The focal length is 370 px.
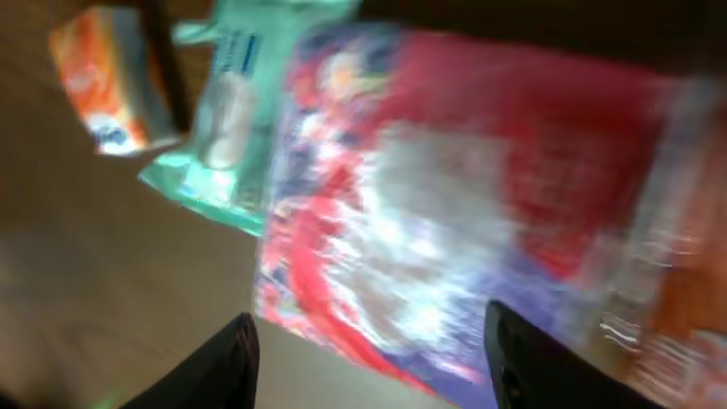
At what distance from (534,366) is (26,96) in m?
0.355

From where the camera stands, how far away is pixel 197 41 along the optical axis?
0.199 meters

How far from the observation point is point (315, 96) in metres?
0.128

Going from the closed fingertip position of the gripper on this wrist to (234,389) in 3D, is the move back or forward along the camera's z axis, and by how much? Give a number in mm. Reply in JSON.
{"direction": "back", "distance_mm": 18}

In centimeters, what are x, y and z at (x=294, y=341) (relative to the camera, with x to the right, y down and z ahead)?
(-4.2, 8.9, 23.6)

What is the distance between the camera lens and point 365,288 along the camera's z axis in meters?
0.135

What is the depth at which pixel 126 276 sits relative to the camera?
282 mm

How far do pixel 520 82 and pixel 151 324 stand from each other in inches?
12.04

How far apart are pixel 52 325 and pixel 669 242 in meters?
0.463

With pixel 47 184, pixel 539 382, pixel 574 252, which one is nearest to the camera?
pixel 539 382

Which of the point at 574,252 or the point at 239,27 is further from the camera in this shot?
the point at 239,27

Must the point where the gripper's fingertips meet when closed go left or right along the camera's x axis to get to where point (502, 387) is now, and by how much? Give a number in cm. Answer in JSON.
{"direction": "right", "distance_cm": 3.2}

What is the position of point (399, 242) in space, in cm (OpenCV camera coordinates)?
(1.3, 1.3, 12.6)

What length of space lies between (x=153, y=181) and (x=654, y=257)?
0.727 ft

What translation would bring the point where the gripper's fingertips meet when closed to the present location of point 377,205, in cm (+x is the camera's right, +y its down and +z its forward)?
(0.6, -3.4, 3.0)

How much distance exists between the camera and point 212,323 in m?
0.261

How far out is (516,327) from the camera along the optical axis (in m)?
0.077

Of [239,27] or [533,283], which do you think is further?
[239,27]

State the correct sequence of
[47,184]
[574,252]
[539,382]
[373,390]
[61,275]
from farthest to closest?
[61,275]
[47,184]
[373,390]
[574,252]
[539,382]

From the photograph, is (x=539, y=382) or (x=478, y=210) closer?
(x=539, y=382)

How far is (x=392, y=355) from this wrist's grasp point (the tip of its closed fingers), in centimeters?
5.0

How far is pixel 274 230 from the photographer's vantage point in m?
0.145

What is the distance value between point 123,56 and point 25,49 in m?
0.132

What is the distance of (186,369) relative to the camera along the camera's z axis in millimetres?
63

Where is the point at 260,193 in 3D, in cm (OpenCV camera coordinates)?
(-4.6, -0.4, 17.2)

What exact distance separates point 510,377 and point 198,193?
15.2 centimetres

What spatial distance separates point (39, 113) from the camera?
0.265 m
